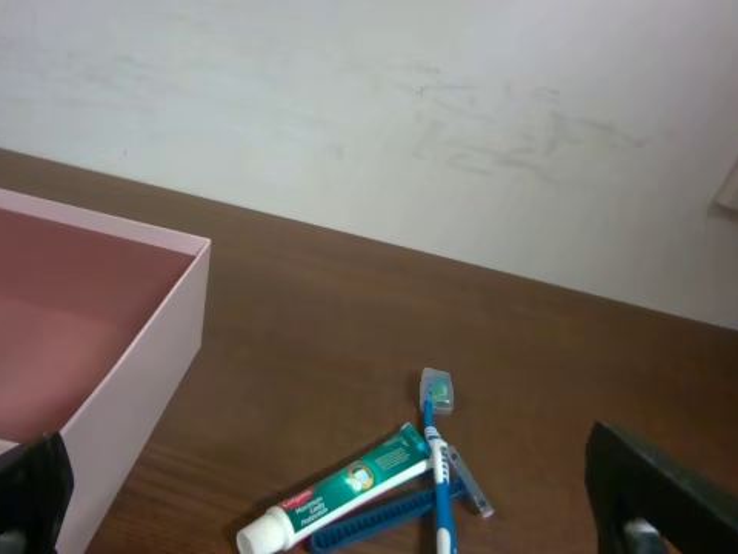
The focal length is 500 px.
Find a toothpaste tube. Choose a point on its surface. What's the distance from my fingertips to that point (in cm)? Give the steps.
Where the fingertips would meet: pixel (308, 459), depth ≈ 9.5 cm
Toothpaste tube: pixel (397, 460), depth ≈ 30.9 cm
Ahead = object depth - fingertip depth = 30.9 - 9.5 = 21.4 cm
Right of the fingertips ≈ 5.5 cm
Down from the fingertips ≈ 8.0 cm
Total distance = sqrt(ahead^2 + right^2 + down^2) = sqrt(21.4^2 + 5.5^2 + 8.0^2) = 23.5 cm
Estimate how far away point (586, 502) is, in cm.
32.5
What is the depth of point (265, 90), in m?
0.576
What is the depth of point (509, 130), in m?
0.551
